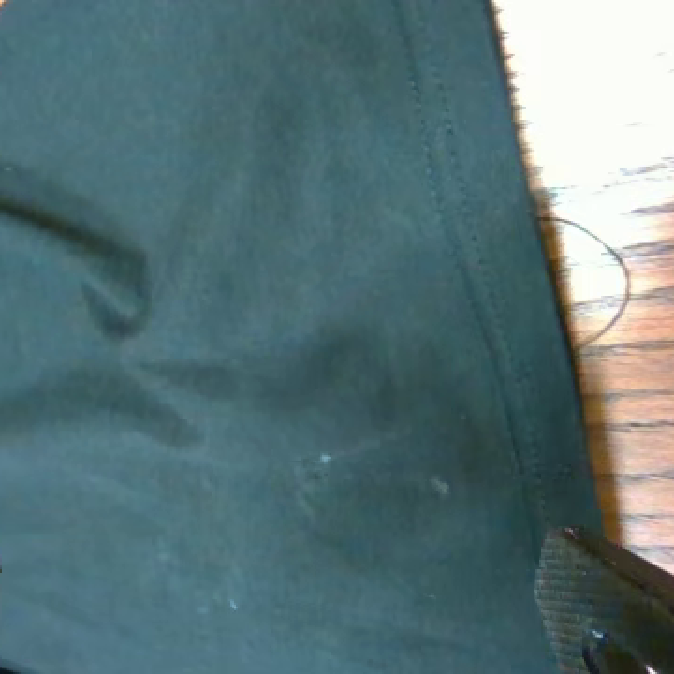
[request] Is the garment at (145,326) found on the right side of the jaws from the camera's view? Answer yes or no.
[reply] No.
[request] Is the gripper going to be short of the garment at (145,326) even after moving 21 centimetres in the direction it points? Answer yes or no.
[reply] No.
